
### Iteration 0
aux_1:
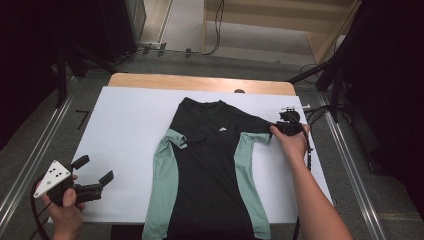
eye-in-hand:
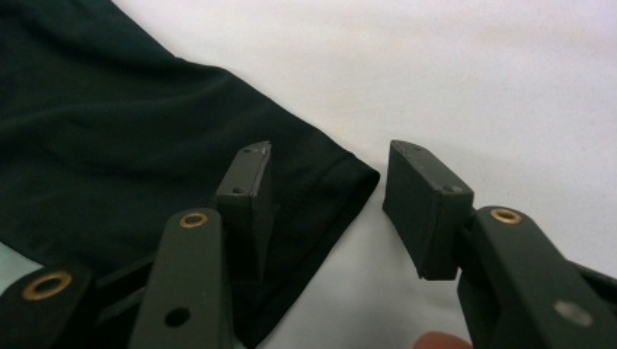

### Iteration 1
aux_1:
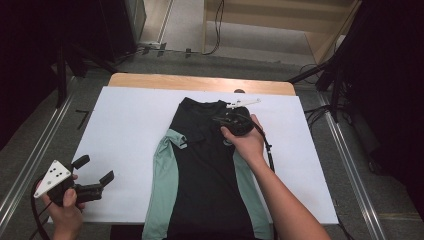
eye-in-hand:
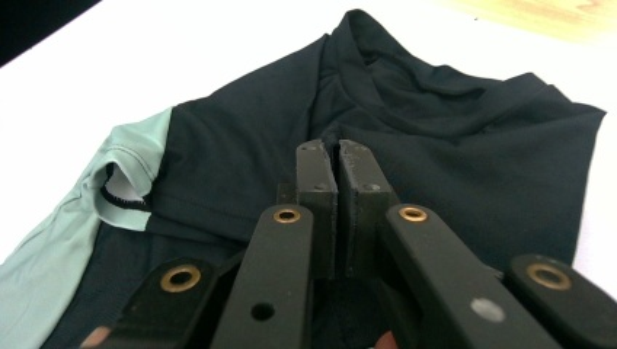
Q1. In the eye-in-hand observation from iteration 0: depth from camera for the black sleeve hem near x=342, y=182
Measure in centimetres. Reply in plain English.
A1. Around 10.3 cm.

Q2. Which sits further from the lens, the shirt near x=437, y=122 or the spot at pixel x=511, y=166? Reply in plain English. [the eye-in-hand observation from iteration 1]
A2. the shirt near x=437, y=122

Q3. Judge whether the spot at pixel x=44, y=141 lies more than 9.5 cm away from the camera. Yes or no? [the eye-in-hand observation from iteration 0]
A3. Yes.

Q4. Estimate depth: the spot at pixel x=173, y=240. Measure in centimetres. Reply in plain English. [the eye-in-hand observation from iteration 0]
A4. Around 6.2 cm.

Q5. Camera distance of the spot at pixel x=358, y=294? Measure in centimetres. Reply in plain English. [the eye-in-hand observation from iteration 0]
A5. 10.0 cm or so.

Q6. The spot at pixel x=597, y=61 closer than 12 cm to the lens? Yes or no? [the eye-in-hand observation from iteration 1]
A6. No.

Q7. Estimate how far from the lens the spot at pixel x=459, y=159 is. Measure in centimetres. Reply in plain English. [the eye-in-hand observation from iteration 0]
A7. The spot at pixel x=459, y=159 sits about 11.1 cm away.

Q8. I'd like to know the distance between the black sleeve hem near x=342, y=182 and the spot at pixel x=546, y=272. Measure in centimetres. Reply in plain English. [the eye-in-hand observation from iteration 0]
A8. They're about 5.9 cm apart.

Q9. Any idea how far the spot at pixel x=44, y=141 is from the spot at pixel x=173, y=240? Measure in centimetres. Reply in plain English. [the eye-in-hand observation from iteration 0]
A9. Best guess: 9.7 cm.

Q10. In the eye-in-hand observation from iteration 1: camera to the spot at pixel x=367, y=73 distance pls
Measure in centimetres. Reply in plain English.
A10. That's 23.2 cm.

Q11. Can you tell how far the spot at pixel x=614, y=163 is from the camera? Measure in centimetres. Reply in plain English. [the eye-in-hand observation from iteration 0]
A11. Around 10.5 cm.

